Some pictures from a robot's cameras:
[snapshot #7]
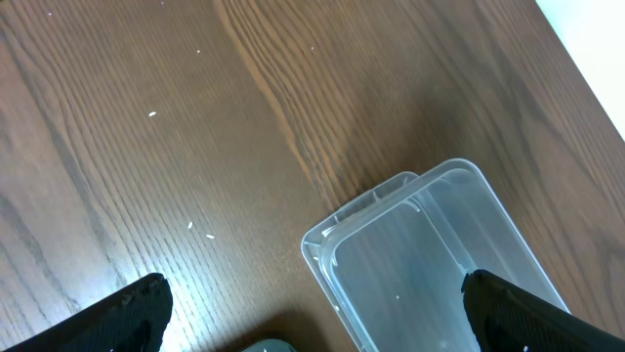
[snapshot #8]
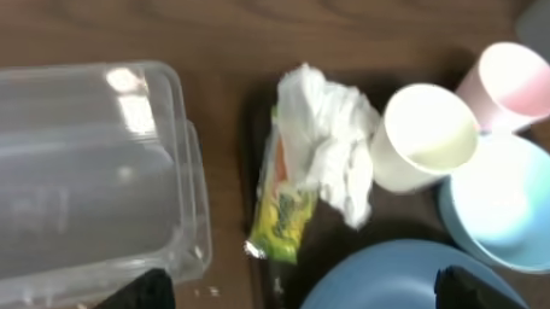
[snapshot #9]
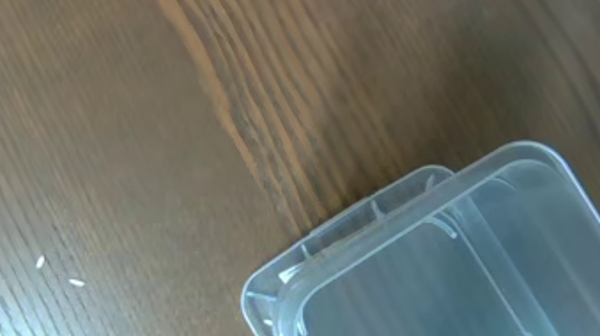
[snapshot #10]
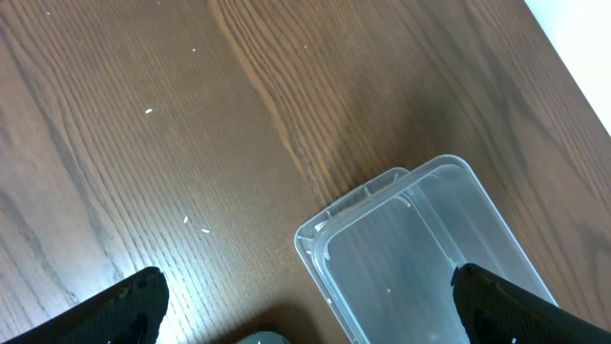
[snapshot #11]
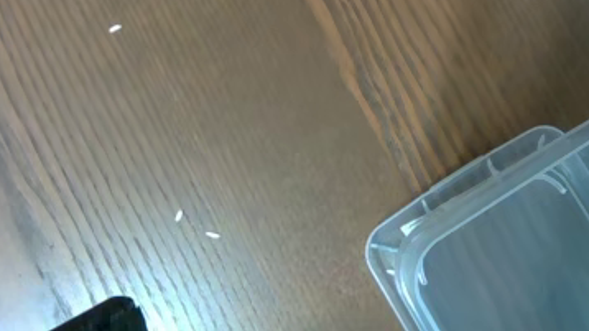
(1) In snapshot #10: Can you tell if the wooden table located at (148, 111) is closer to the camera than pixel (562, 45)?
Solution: yes
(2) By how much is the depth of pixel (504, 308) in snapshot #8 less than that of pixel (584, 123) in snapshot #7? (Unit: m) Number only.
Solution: 0.309
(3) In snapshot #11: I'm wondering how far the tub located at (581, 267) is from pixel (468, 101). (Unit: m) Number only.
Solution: 0.121
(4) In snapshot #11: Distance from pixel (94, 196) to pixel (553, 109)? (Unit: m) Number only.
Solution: 0.272
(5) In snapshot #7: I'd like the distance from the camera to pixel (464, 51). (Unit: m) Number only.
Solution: 0.370
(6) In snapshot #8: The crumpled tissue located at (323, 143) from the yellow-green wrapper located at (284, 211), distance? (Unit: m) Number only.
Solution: 0.070
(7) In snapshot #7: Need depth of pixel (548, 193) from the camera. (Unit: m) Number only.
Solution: 0.358
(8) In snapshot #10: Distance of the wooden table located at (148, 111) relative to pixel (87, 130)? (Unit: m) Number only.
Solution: 0.058
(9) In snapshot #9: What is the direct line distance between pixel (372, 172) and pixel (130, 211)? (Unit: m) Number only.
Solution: 0.136
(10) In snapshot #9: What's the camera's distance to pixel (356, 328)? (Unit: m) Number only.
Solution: 0.311
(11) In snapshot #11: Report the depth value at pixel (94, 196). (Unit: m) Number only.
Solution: 0.315
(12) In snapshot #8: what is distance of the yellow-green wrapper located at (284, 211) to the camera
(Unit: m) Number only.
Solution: 0.326
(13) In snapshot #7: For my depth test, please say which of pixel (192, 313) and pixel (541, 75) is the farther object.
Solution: pixel (541, 75)
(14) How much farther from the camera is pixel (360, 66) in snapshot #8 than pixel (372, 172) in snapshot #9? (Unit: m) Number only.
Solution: 0.087
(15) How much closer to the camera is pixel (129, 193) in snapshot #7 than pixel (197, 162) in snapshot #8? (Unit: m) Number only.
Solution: 0.058
